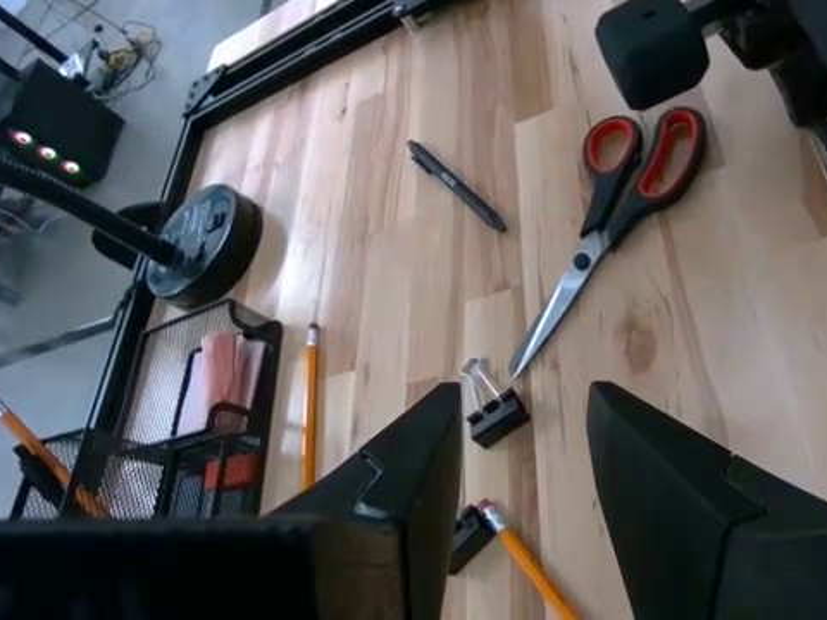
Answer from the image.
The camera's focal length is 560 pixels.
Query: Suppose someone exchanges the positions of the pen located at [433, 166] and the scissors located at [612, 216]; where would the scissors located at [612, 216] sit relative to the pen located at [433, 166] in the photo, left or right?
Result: left
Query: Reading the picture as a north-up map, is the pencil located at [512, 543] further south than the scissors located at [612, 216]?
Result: yes
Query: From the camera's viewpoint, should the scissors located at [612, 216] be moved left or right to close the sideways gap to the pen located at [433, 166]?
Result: left
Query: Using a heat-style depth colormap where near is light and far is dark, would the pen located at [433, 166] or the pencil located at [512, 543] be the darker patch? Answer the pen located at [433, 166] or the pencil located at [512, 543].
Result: the pen
